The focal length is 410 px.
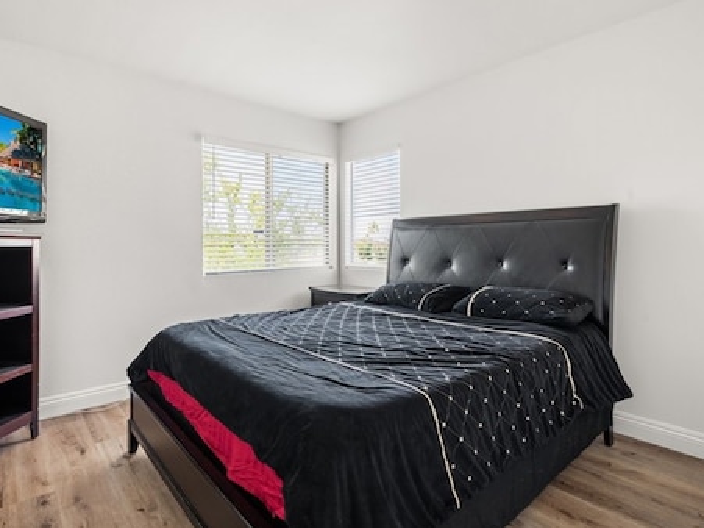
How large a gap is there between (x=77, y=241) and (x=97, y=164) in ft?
1.85

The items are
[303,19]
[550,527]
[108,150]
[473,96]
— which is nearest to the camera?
[550,527]

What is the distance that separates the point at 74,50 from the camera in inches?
97.8

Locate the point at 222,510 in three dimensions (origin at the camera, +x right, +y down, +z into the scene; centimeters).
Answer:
(-44, 81, 136)

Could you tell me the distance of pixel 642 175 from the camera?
2.61 metres

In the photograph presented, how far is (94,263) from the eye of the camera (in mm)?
2699

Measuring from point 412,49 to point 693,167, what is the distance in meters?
1.72

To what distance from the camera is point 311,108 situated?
383 centimetres

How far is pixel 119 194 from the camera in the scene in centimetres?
280

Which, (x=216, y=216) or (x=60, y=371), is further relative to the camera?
(x=216, y=216)

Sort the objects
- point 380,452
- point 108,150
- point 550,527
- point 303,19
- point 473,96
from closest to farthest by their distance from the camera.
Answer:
point 380,452 → point 550,527 → point 303,19 → point 108,150 → point 473,96

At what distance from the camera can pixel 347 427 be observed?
1095 millimetres

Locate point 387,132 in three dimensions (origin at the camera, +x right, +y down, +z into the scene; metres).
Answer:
(0.32, -1.26, 3.93)

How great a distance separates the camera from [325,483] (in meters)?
1.02

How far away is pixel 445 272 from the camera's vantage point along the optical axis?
3306 millimetres

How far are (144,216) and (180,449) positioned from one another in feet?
6.37

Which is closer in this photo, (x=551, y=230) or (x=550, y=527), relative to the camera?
(x=550, y=527)

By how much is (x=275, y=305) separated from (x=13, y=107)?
2.53 m

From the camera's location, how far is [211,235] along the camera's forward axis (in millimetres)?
3386

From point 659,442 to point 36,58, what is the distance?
445 cm

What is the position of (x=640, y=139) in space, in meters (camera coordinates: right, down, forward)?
(1.66, -0.73, 2.61)

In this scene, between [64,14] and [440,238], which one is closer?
[64,14]

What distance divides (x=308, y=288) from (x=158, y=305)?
1.54 metres
